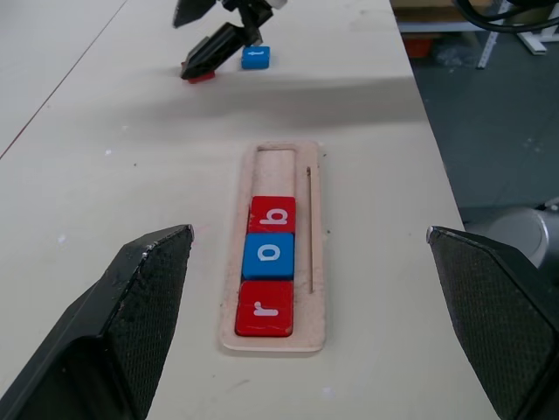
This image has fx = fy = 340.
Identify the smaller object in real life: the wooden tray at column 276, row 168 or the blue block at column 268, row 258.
The blue block

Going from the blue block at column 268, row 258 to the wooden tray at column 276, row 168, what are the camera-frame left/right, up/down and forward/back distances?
Right 0.4 centimetres, up 6.2 centimetres, forward 5.5 centimetres

